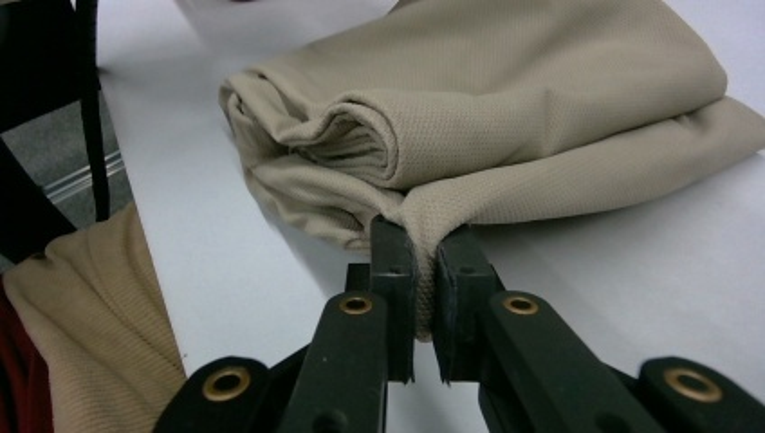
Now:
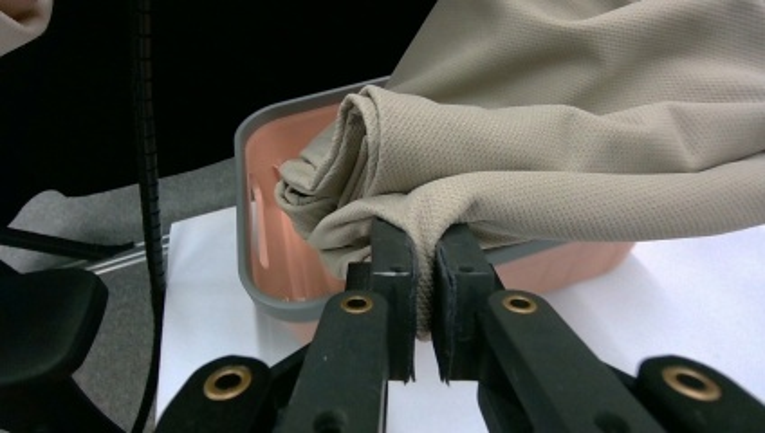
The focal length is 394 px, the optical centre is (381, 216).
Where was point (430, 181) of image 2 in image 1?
moved
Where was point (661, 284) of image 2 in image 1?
out of view
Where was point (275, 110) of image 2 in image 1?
out of view
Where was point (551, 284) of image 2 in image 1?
out of view
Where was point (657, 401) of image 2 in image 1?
on the gripper
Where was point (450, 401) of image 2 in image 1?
out of view
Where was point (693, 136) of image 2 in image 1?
out of view
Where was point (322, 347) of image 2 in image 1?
on the gripper
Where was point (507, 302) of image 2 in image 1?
on the gripper
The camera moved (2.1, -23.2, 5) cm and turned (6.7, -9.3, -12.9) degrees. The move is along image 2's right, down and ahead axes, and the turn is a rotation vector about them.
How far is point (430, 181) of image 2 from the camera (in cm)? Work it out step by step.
Same point in image 1: it moved, so can't triangulate
Estimated depth ≈ 10.7 cm
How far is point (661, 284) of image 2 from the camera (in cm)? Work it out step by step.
Same point in image 1: out of view, so can't triangulate
Estimated depth ≈ 26.9 cm
